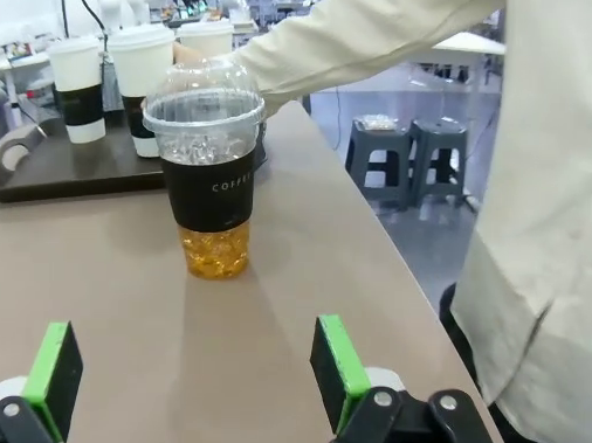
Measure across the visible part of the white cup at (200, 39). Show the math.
Actual size ~ 7.7 cm
Edge pixels: (181, 42), (232, 36)
Apparent size = sqrt((232 - 181)**2 + (42 - 36)**2) = 51 px
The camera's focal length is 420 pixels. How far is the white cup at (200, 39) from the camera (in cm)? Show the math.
Depth = focal length * actual size / apparent size = 420 * 7.7 / 51 = 63.4 cm
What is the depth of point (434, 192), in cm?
210.0
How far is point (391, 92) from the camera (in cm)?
404.8
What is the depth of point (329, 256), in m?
0.380
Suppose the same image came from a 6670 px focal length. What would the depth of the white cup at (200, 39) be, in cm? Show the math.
Depth = focal length * actual size / apparent size = 6670 * 7.7 / 51 = 1007.0 cm
